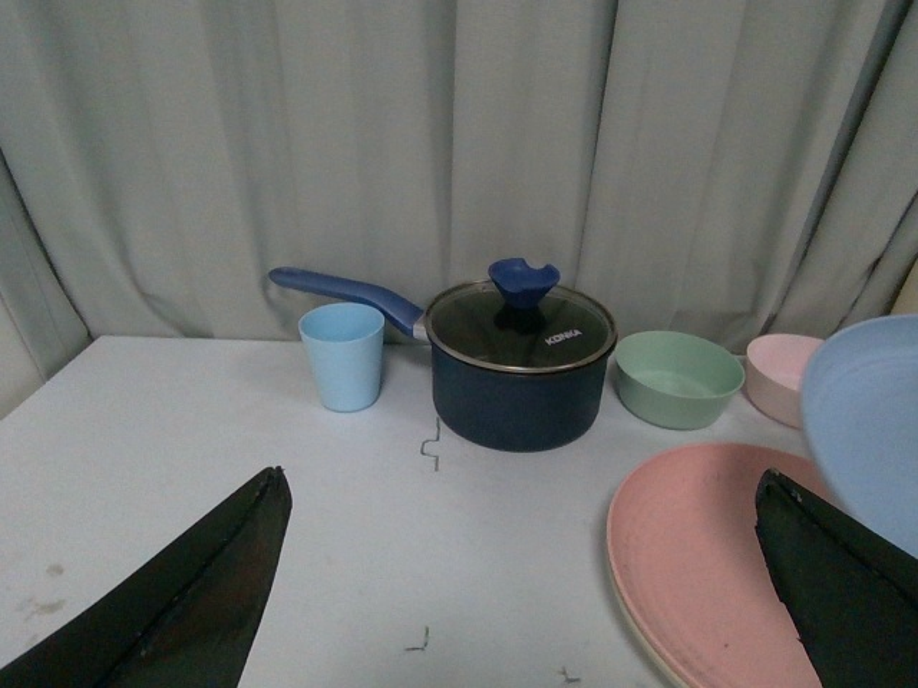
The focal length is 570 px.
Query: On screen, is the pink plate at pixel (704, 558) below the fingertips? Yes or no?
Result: Yes.
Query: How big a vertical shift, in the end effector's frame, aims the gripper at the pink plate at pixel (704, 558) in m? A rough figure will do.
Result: 0.25 meters down.
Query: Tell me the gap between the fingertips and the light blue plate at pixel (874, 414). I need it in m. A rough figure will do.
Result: Around 0.34 meters.
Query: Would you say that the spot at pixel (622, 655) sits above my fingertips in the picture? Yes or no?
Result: No.
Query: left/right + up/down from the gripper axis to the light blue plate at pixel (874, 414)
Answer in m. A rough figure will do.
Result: 0.24 meters right, 0.13 meters down.
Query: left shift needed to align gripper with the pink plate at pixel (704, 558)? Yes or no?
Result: No.
